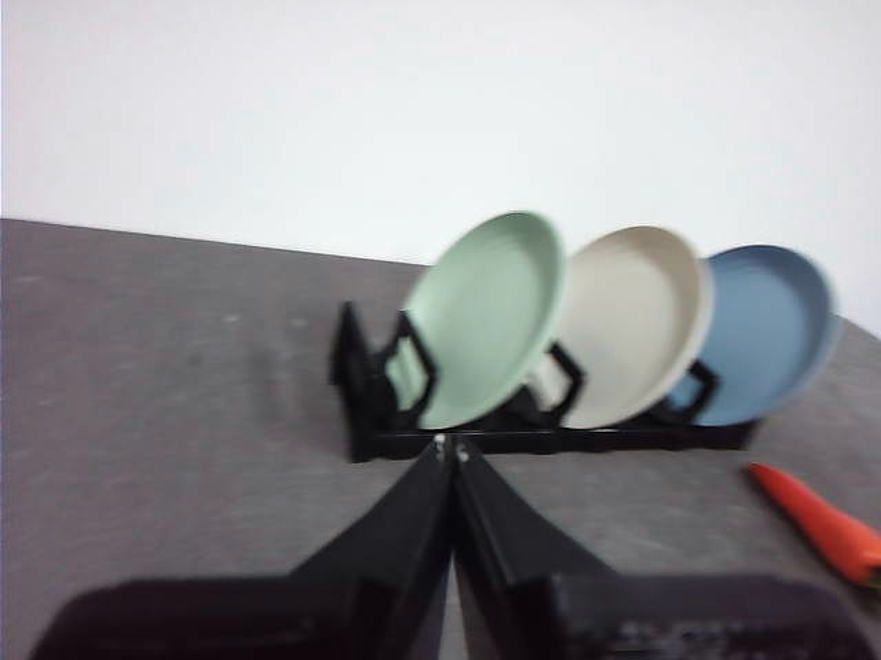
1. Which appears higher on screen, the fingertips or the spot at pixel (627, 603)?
the fingertips
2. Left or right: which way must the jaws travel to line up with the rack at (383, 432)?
left
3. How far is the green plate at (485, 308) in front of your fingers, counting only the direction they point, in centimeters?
39.1
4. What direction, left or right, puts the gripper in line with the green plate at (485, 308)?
right
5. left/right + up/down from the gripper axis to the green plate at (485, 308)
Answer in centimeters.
right: 3.0, down: 9.7
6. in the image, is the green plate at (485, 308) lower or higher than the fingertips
higher
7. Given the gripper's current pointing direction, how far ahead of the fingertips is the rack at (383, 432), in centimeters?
30.8
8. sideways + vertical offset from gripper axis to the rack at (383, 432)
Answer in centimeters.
left: 5.2, down: 17.0
